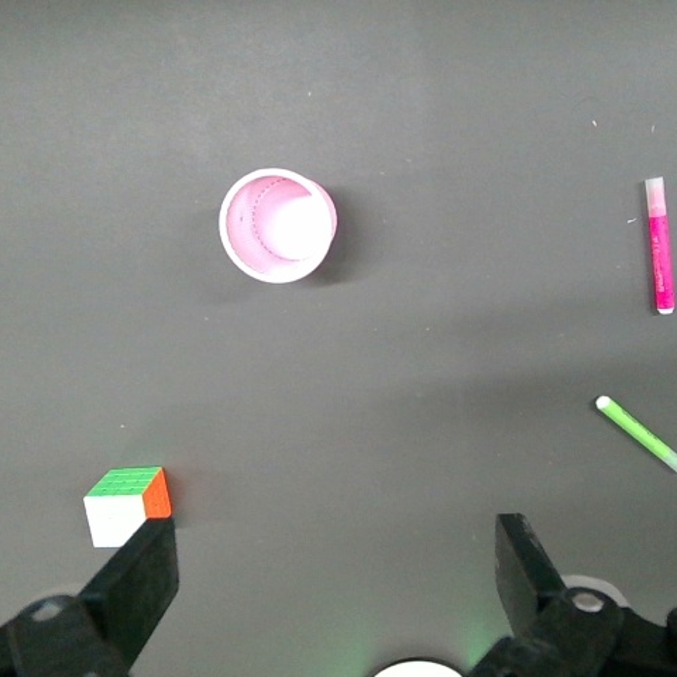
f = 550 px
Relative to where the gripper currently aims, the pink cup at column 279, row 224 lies 78 mm to the left and 144 mm up.
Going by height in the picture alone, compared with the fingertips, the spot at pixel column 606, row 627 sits lower.
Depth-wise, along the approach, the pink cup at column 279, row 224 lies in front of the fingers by 370 mm.
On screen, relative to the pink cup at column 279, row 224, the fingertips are lower.
